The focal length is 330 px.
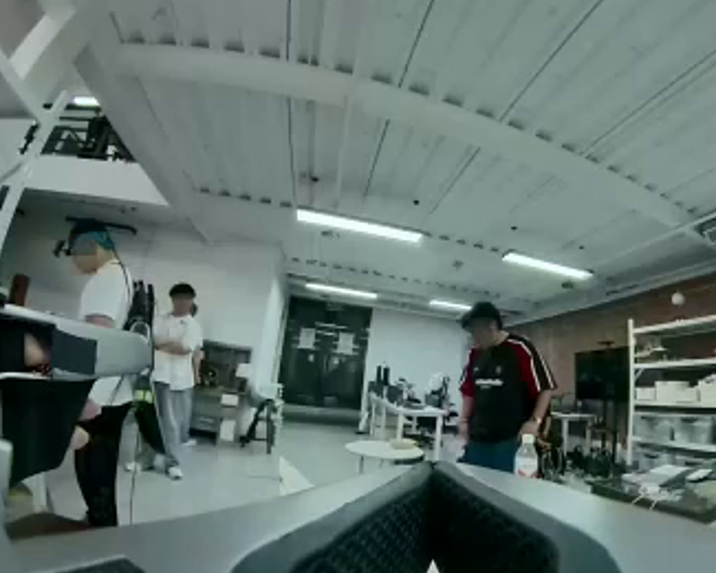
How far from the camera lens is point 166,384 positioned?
2793mm

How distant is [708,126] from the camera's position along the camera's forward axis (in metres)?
1.385

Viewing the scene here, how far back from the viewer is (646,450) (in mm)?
2565

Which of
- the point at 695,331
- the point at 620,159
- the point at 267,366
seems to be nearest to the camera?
the point at 620,159

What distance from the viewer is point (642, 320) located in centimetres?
342.3

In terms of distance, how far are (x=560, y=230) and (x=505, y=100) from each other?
2016 millimetres

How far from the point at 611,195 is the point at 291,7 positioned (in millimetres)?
2642

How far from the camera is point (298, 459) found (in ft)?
12.843

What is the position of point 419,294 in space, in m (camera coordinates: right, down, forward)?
(1.041, 0.128, 5.598)

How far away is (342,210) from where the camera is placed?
382.6 centimetres

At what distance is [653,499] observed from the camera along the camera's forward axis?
92.3 cm

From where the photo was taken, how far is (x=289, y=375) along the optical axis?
5.677m

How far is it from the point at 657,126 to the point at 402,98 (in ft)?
5.945

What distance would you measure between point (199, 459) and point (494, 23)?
453.0 cm

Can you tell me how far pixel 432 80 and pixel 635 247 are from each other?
119.38 inches

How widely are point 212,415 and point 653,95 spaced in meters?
5.577

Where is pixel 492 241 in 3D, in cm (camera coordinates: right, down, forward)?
(165.0, -58.2, 387.8)

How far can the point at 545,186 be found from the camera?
2632 mm

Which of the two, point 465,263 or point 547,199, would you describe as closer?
point 547,199

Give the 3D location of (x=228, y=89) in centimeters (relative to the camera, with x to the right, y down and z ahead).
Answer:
(-100.4, -143.6, 228.7)

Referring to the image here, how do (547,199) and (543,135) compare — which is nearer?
(543,135)

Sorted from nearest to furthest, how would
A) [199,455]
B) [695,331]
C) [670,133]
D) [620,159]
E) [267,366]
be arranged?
1. [670,133]
2. [620,159]
3. [695,331]
4. [199,455]
5. [267,366]
